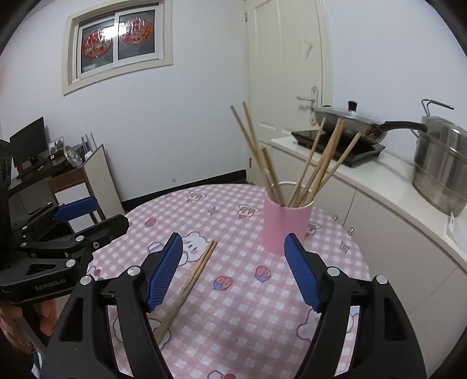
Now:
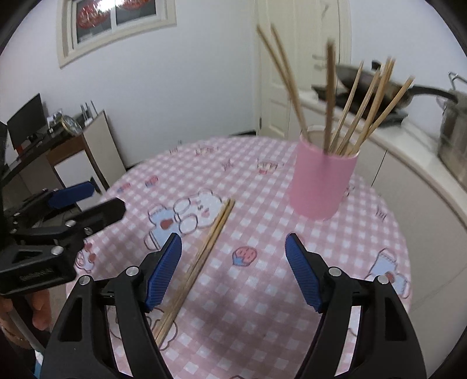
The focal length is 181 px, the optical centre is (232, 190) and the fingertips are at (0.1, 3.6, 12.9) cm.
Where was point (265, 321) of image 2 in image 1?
[237, 330]
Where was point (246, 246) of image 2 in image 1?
[224, 276]
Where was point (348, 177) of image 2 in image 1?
[305, 221]
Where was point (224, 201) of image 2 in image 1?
[209, 241]
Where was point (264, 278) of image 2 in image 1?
[237, 299]
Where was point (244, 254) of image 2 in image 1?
[222, 281]
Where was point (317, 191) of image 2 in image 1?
[279, 234]
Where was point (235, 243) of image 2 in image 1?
[216, 273]
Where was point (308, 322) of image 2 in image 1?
[271, 332]
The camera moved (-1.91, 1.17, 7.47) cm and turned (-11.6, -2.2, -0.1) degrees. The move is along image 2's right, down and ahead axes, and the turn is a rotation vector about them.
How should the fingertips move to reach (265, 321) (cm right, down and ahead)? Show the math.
In image 1: (237, 330)
Lens distortion: too large to triangulate
Depth by eye ≈ 14.6 cm
Right of the camera ≈ 3.3 cm
Down from the camera ≈ 13.3 cm
From the fingertips = (right, down, depth) - fingertips = (3.3, 13.3, 14.6) - (0.1, 3.6, 12.9) = (3.2, 9.7, 1.7) cm
Between the fingers? no
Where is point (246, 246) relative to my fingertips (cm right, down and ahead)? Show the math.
In image 1: (224, 276)
Lens distortion: small
Without the rotation = (224, 276) rotated by (11.6, 2.2, 0.1) degrees = (231, 234)
Disparity in x = 231 - 246 = -15 px
Pixels from centre = 231 - 232 = -1 px
Depth = (focal length × move right - pixels from centre × move ahead) / disparity = (181 × (-1.91) - (-1) × 7.47) / (-15) = (-345.71 - (-7.47)) / (-15) = -338.24 / (-15) = 22.5 cm
Right of the camera ≈ 1.7 cm
Down from the camera ≈ 7.3 cm
From the fingertips = (right, down, depth) - fingertips = (1.7, 7.3, 22.5) - (0.1, 3.6, 12.9) = (1.6, 3.7, 9.6) cm
Between the fingers? no
